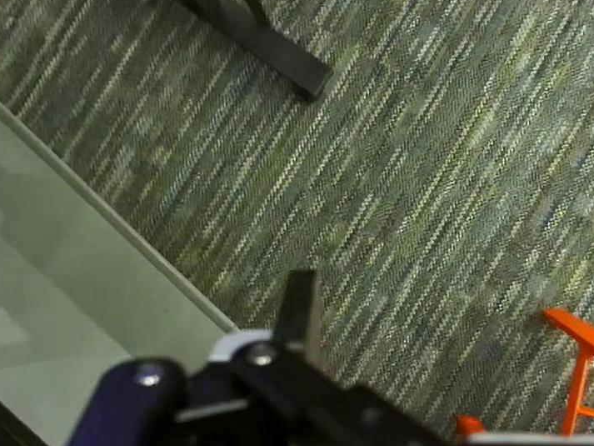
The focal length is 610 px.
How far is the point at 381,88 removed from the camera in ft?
4.009

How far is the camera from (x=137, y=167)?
1265 mm

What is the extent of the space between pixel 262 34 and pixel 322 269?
0.474 metres

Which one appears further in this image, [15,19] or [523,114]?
[15,19]

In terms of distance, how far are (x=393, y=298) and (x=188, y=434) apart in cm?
111.8

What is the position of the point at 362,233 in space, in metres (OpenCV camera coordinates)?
(0.132, 0.022, 1.209)

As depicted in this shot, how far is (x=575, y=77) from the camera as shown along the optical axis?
120.6 centimetres

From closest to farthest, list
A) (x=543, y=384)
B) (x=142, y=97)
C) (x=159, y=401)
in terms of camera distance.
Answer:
(x=159, y=401)
(x=543, y=384)
(x=142, y=97)

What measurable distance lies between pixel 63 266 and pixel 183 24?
1.755ft

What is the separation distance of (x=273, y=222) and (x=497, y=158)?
1.539 feet

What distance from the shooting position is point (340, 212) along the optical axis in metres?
1.213

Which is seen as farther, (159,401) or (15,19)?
(15,19)

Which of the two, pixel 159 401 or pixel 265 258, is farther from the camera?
pixel 265 258

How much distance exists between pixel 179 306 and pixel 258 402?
3.848 ft

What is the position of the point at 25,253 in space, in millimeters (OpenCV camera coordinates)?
(-527, 61, 1284)

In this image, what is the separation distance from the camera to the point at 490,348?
1.191 m

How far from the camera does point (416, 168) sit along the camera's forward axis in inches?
47.53

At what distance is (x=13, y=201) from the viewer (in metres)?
1.289

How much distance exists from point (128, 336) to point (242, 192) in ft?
1.186

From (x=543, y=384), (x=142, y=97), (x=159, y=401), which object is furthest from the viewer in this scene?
(x=142, y=97)

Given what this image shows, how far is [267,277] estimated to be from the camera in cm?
122.4

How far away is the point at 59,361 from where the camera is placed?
4.178 feet

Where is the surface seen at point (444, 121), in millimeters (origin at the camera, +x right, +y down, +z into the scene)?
(298, -206, 1209)
